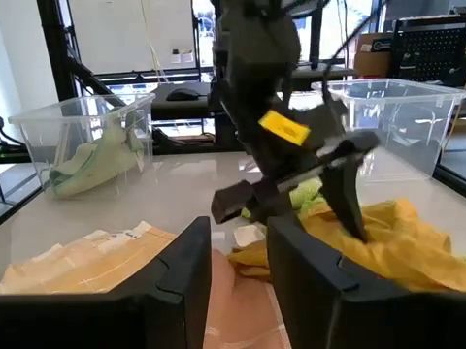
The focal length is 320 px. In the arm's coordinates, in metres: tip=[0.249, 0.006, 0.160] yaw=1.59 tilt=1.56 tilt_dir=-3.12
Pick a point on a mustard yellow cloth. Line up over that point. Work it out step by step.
Mustard yellow cloth: pixel (406, 255)
Going straight down, the gripper lands: below the image
Error right in the image ≈ 0.147 m
Error up in the image ≈ 0.128 m
Image right, in the arm's axes = (cos(yaw), sin(yaw)) = (cos(1.59), sin(1.59)) = (-0.019, 1.000)
Image up, in the arm's axes = (-sin(yaw), cos(yaw)) = (-1.000, -0.019)
Move = error right × image right + error up × image up = 0.147 × (-0.019, 1.000) + 0.128 × (-1.000, -0.019) = (-0.131, 0.145) m
New position = tip + move = (0.249, 0.006) + (-0.131, 0.145) = (0.118, 0.151) m
Distance to move = √((-0.131)² + 0.145²) = 0.195 m
Already lined up (within 0.02 m)? 0.195 ≥ 0.02, so no
